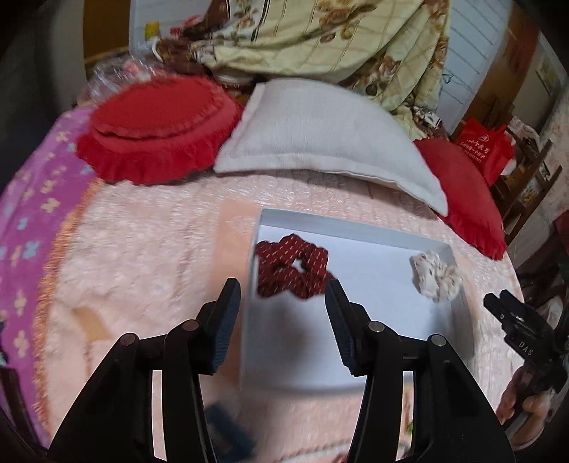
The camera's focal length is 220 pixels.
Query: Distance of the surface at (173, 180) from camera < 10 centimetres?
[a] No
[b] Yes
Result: a
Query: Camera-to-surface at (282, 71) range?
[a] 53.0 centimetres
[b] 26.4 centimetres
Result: a
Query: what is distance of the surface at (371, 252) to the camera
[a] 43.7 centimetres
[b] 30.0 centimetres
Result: b
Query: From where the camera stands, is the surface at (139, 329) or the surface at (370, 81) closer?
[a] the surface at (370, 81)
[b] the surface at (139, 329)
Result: b
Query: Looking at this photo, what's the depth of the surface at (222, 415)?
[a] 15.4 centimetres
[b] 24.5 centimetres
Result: a
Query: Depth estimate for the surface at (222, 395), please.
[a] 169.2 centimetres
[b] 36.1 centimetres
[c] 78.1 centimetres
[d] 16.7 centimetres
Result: d
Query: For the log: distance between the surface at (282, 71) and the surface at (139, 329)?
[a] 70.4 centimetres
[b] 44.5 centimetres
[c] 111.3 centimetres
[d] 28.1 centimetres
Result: a
